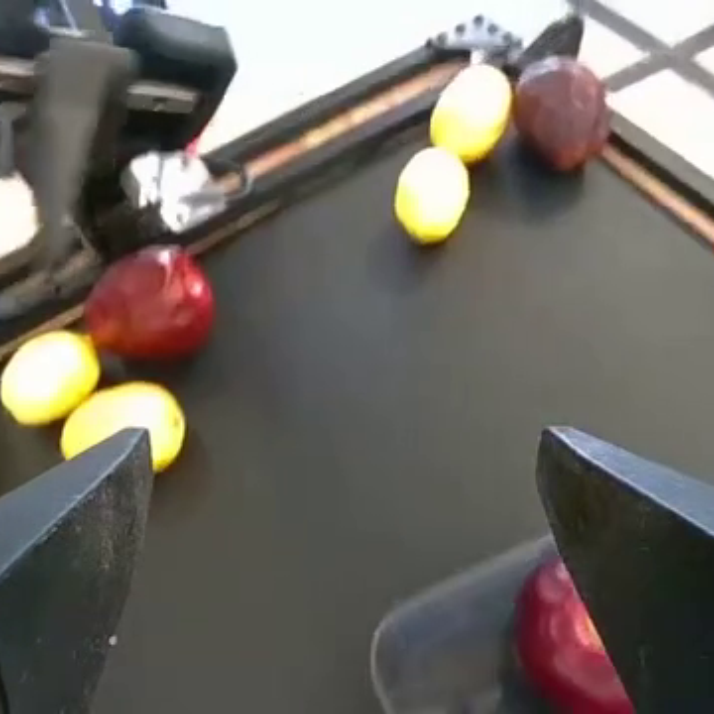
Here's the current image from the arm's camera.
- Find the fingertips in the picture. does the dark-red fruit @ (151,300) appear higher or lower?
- The dark-red fruit @ (151,300) is higher in the picture.
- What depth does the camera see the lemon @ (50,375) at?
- Looks like 16.8 inches.
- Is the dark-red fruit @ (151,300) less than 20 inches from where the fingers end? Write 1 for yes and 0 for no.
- 1
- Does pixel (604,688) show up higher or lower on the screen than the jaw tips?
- In the photo, pixel (604,688) appears lower than the jaw tips.
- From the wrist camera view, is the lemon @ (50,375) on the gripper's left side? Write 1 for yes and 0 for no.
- 1
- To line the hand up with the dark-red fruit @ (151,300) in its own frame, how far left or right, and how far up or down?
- It's 4.3 inches left and 2.3 inches down.
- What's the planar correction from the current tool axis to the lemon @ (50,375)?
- Move 7.0 inches left and 4.2 inches down.
